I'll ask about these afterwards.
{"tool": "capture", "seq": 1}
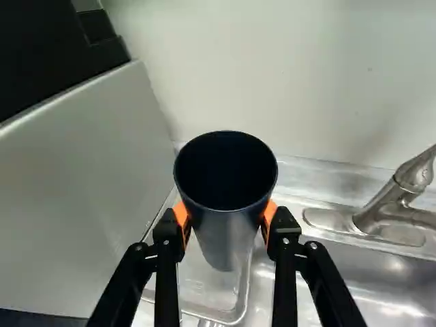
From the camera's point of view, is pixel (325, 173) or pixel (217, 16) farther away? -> Pixel (325, 173)
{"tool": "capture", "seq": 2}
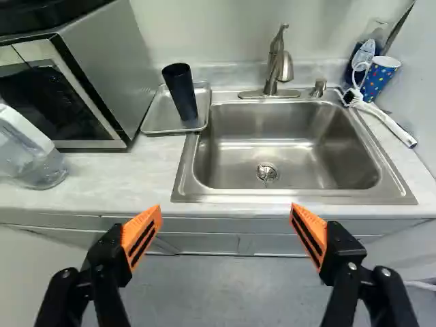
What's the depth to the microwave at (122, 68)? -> 480 mm
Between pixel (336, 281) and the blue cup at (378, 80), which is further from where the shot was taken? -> The blue cup at (378, 80)
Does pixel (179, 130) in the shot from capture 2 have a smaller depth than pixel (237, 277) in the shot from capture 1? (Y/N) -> N
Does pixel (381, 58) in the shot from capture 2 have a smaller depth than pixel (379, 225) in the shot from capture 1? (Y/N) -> N
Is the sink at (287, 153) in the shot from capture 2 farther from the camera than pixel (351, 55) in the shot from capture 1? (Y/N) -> Y
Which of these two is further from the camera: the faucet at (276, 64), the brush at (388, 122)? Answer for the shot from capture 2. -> The brush
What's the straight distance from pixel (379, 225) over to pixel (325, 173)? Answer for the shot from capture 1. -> 144 mm
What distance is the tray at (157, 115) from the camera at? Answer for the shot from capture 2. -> 644 mm
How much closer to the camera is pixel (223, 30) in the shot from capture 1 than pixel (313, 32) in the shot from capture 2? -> 320 mm
